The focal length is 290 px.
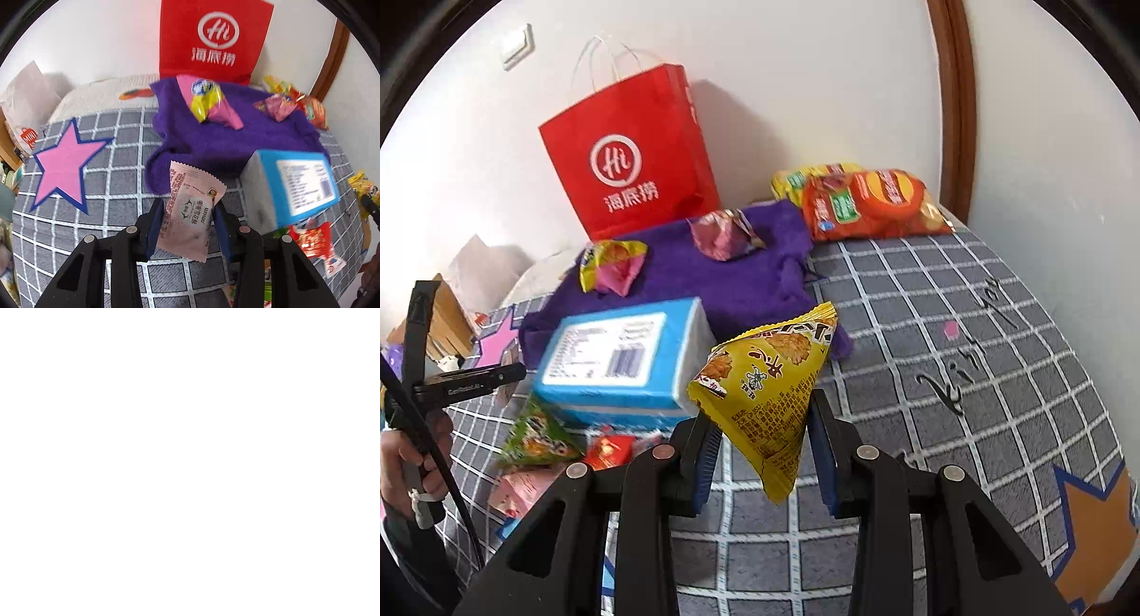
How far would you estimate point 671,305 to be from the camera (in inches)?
8.54

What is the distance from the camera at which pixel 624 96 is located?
26.8cm

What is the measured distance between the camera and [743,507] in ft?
0.520

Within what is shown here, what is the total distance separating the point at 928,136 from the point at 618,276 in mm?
598

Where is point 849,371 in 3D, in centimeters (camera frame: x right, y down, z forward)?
(6.4, 3.8, 21.6)

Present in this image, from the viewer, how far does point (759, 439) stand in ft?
0.294

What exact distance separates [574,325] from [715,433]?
0.211 metres

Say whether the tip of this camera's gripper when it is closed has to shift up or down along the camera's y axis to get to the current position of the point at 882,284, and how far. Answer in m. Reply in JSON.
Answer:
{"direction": "up", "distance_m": 0.075}

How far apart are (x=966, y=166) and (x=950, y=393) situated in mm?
496

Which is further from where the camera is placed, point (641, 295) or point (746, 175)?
point (746, 175)

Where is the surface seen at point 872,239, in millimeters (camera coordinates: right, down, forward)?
(132, -103, 337)

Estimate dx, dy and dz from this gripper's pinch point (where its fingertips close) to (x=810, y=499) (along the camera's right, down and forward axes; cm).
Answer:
(2.6, 7.3, 2.7)

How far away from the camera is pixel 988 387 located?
176 millimetres

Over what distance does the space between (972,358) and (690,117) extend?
1.522ft

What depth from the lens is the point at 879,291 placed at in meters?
0.271

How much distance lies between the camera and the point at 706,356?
0.737ft

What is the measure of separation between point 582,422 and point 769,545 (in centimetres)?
18.6

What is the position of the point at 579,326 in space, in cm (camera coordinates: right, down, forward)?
(-16.7, 0.3, 22.5)

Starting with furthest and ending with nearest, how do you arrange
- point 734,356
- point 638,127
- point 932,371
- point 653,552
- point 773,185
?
point 773,185, point 638,127, point 932,371, point 734,356, point 653,552

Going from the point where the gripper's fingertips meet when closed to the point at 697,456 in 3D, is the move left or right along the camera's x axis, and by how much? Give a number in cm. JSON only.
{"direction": "left", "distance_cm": 2.1}

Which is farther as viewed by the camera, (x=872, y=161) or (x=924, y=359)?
(x=872, y=161)

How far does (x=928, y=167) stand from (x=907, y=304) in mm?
418

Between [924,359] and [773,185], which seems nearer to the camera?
[924,359]

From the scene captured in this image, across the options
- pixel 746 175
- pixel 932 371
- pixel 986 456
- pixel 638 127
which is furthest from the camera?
pixel 746 175

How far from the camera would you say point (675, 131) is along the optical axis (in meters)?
0.319

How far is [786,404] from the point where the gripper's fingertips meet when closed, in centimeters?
3.6

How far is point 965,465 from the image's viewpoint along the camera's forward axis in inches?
5.59
